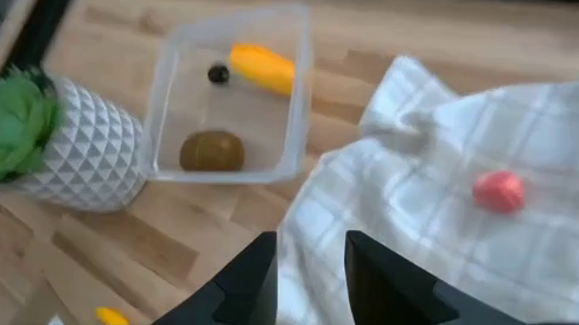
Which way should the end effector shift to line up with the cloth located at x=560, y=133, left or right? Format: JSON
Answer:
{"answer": "right"}
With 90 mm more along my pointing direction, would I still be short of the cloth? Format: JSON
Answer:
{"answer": true}
